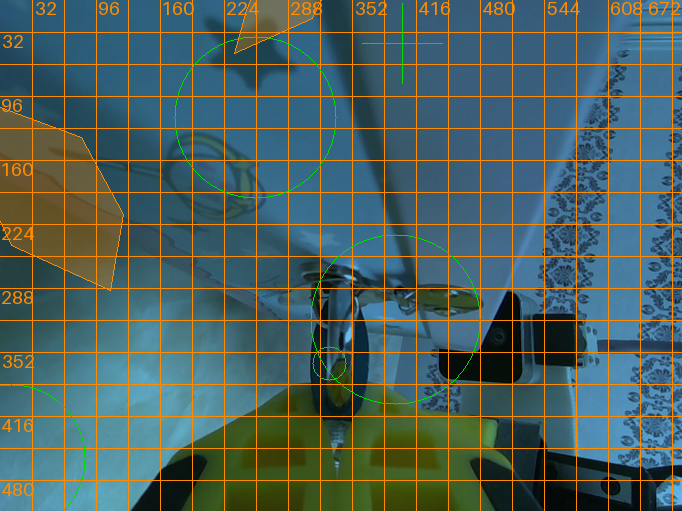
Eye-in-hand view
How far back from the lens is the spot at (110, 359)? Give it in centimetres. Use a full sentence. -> The distance between the lens and the spot at (110, 359) is 10.5 centimeters.
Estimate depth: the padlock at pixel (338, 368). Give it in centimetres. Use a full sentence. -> The depth of the padlock at pixel (338, 368) is 7.6 centimeters.
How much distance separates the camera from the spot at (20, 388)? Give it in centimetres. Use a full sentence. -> The distance between the lens and the spot at (20, 388) is 8.4 centimeters.
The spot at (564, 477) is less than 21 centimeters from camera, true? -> Yes
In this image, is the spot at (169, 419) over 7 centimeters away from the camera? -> Yes
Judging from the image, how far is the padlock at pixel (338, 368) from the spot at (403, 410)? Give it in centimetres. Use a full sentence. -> Taking depth into account, the padlock at pixel (338, 368) and the spot at (403, 410) are 1.6 centimeters apart.
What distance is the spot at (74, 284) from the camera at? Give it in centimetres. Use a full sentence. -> Along the camera's viewing axis, the spot at (74, 284) is 9.2 centimeters out.
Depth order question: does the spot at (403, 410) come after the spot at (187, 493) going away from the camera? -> Yes
